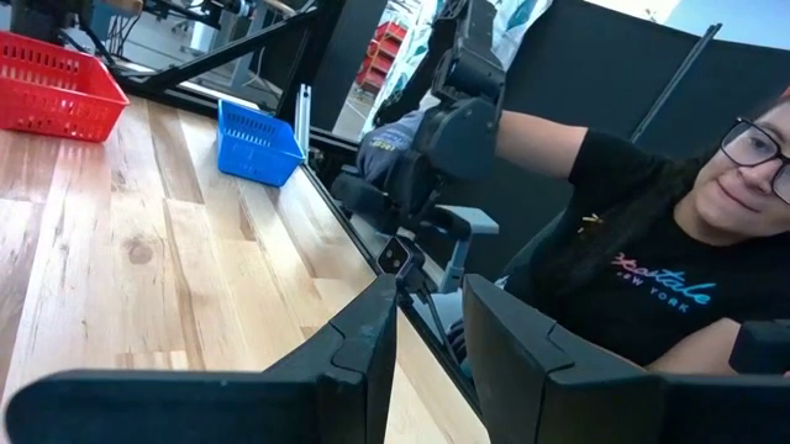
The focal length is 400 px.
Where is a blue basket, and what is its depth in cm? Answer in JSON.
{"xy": [259, 153], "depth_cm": 52.9}
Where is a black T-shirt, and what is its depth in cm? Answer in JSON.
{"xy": [675, 284], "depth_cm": 49.4}
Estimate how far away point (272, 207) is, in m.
0.519
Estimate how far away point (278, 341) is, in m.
0.328
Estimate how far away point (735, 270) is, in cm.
46.7
